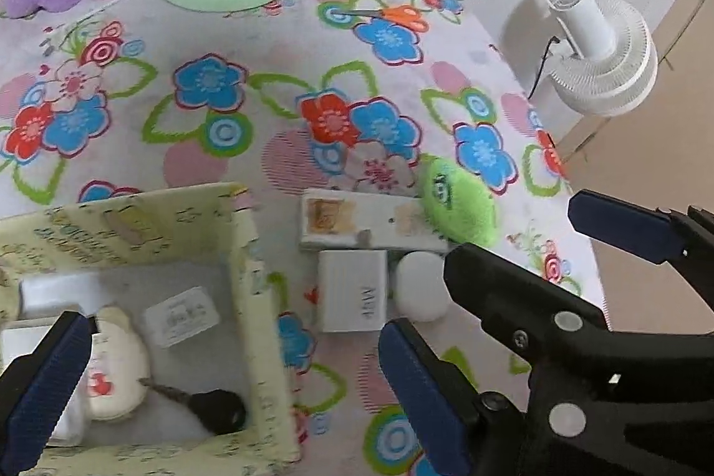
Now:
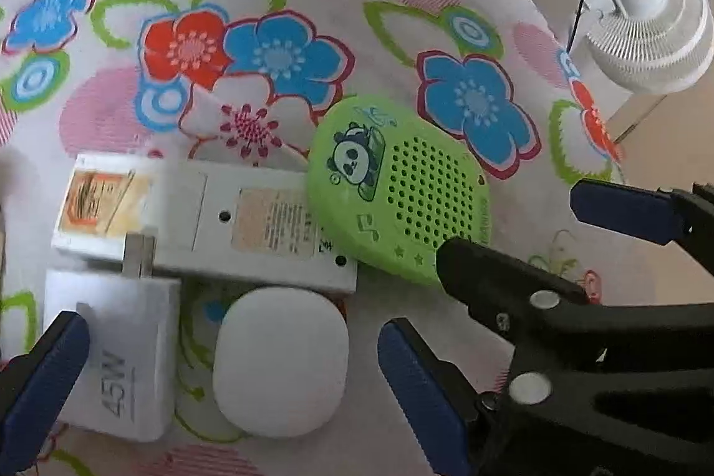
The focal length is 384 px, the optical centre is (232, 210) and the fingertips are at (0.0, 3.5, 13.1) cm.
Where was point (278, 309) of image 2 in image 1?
[421, 261]
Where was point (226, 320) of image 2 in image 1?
[400, 268]
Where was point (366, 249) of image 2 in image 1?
[452, 231]
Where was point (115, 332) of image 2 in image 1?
[367, 276]
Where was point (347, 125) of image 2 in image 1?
[436, 174]
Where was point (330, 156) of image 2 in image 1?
[432, 190]
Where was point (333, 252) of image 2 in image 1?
[438, 234]
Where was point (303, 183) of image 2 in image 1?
[420, 203]
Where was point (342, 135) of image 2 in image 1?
[435, 180]
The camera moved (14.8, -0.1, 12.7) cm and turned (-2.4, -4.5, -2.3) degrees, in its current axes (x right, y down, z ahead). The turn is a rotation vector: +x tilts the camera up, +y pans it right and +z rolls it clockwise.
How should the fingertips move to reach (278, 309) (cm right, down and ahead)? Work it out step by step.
Match in image 1: (421, 261)
Lens distortion: too large to triangulate
Estimated depth ≈ 13.0 cm
Right of the camera ≈ 1.6 cm
Down from the camera ≈ 3.5 cm
From the fingertips = (right, down, depth) - fingertips = (1.6, 3.5, 13.0) - (0.0, 3.5, 13.1) = (1.6, 0.0, -0.1) cm
Between the fingers? yes
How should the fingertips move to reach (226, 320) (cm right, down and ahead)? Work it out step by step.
Match in image 1: (400, 268)
Lens distortion: too large to triangulate
Estimated depth ≈ 13.1 cm
Right of the camera = (x - centre x) × depth / focal length = (226 - 232) × 13.1 / 384 = -0.2 cm
Down from the camera = (y - centre y) × depth / focal length = (320 - 210) × 13.1 / 384 = 3.8 cm
From the fingertips = (right, down, depth) - fingertips = (-0.2, 3.8, 13.1) - (0.0, 3.5, 13.1) = (-0.2, 0.3, 0.0) cm
Between the fingers? yes
